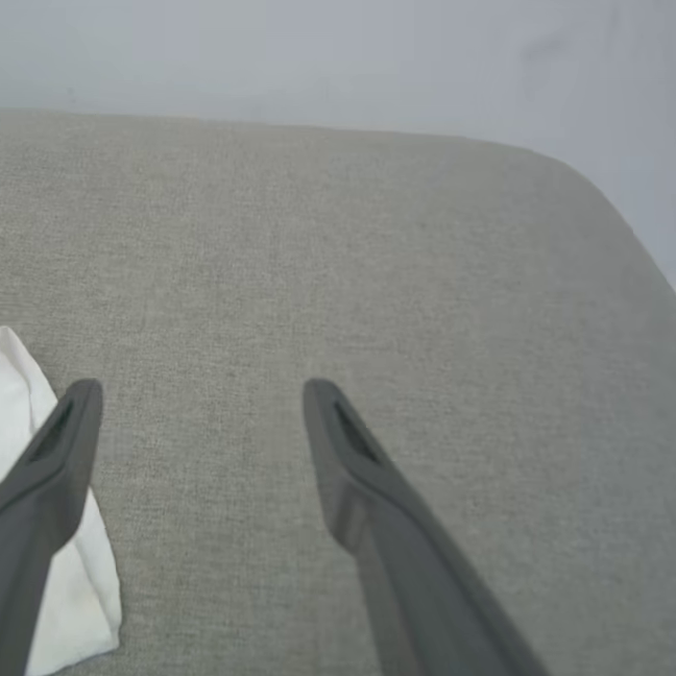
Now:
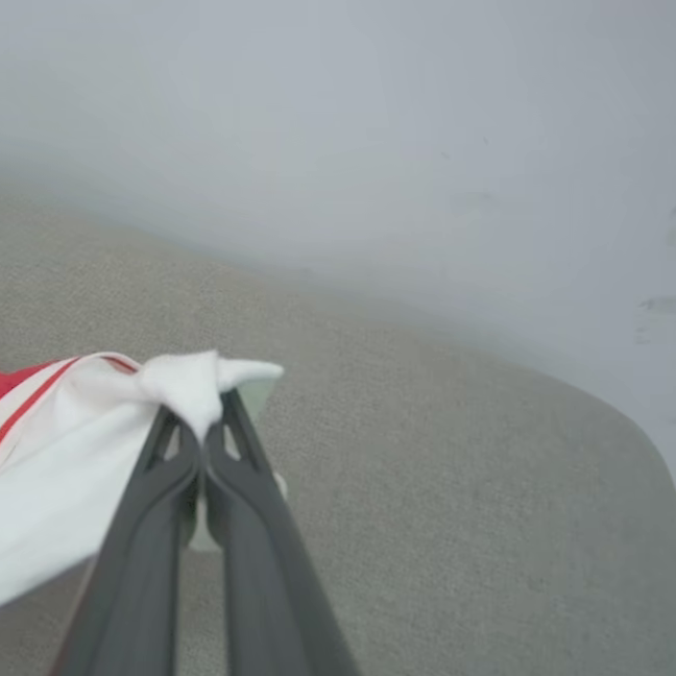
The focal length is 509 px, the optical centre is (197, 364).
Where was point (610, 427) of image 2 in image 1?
[532, 160]
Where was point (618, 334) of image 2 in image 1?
[508, 100]
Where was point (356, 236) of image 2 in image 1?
[226, 63]
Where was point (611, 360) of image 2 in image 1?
[509, 134]
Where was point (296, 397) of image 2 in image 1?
[203, 186]
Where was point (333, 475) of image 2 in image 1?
[266, 242]
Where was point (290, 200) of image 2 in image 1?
[146, 39]
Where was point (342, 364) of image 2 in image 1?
[245, 152]
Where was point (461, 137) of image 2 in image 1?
out of view
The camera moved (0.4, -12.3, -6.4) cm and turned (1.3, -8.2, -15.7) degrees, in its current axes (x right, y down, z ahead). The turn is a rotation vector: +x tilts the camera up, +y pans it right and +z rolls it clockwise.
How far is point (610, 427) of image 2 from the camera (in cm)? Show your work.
Same point in image 1: (532, 160)
Lens distortion: too large to triangulate
Estimated depth ≈ 42.2 cm
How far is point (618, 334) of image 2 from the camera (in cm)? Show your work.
Same point in image 1: (508, 100)
Lens distortion: too large to triangulate
Estimated depth ≈ 52.7 cm
